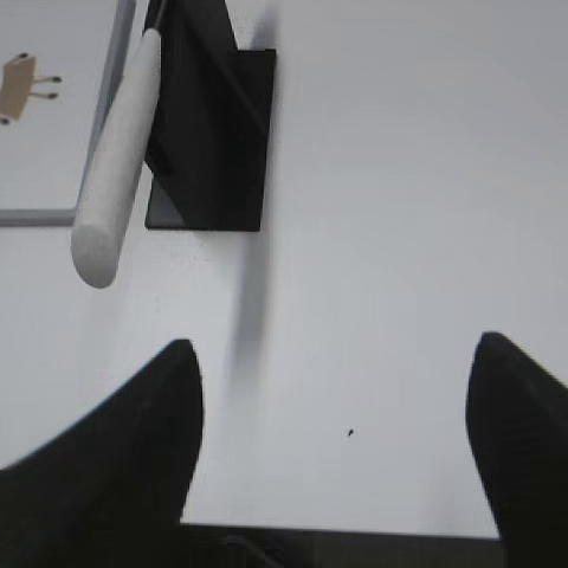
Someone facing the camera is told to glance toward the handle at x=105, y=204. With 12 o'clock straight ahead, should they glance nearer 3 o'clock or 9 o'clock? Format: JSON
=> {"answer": "3 o'clock"}
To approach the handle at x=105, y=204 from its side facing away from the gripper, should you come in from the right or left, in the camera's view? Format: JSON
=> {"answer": "left"}
